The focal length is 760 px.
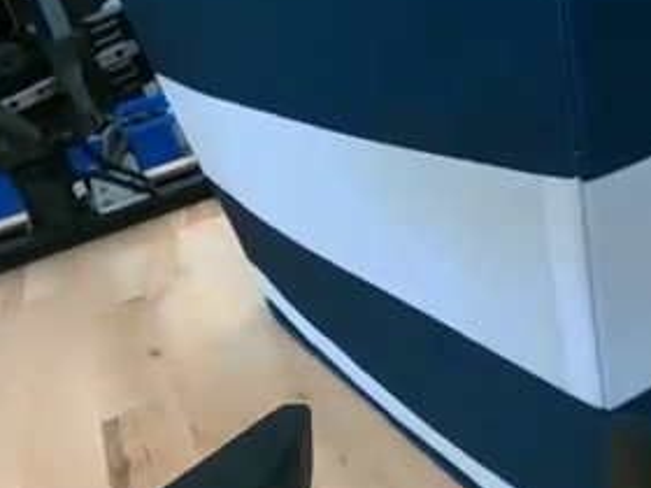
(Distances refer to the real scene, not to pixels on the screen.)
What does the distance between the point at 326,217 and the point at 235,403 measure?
15.2 centimetres

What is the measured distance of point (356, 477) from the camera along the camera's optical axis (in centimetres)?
31.5

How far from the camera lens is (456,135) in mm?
177

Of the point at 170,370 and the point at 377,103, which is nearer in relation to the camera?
the point at 377,103

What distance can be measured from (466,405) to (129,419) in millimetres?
228

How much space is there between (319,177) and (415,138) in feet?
0.266

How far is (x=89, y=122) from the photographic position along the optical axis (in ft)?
1.861

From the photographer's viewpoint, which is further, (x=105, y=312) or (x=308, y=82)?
(x=105, y=312)

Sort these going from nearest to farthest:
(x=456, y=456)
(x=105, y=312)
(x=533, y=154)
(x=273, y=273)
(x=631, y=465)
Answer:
(x=631, y=465), (x=533, y=154), (x=456, y=456), (x=273, y=273), (x=105, y=312)

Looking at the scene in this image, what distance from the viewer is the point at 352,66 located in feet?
0.690

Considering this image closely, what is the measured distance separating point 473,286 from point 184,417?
239 mm

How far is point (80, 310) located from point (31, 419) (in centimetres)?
13.7

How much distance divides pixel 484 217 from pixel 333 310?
0.165 metres

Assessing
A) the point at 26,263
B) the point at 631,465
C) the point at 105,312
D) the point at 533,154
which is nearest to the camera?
the point at 631,465

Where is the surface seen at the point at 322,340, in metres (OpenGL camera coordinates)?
(-0.001, -0.051, -0.397)

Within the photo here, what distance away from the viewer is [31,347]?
0.533m

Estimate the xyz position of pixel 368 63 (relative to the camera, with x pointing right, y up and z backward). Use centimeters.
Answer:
(1.2, 4.7, -20.1)

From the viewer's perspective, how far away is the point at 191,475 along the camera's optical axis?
0.263 ft

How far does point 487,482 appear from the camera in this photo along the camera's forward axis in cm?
26.9

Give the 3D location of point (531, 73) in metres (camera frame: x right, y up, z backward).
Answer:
(0.040, 0.033, -0.146)

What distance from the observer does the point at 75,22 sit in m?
0.571

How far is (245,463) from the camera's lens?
0.083 metres

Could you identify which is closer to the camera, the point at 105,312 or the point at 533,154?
the point at 533,154
